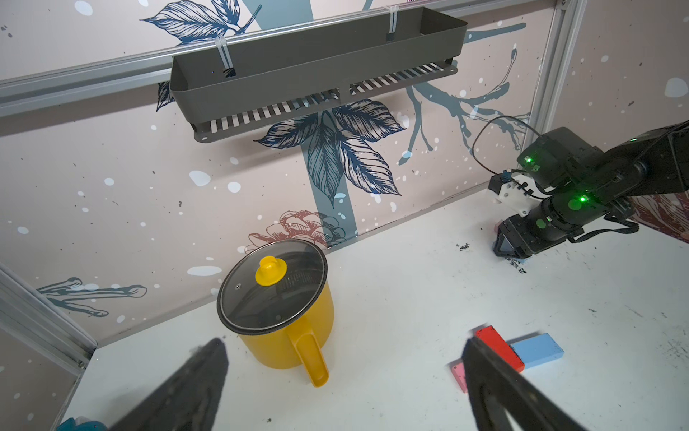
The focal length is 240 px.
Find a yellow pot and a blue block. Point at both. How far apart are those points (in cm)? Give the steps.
Yellow pot: at (276, 307), depth ≈ 33.3 cm
Blue block: at (537, 351), depth ≈ 34.0 cm
Offset across the image ≈ 37.0 cm
Depth offset = 34.0 − 33.3 = 0.7 cm
Straight-line distance = √(offset across the image² + depth offset²) = √(37.0² + 0.7²) = 37.0 cm
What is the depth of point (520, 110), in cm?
66.4
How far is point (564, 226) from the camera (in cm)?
35.9
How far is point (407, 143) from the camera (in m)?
0.59
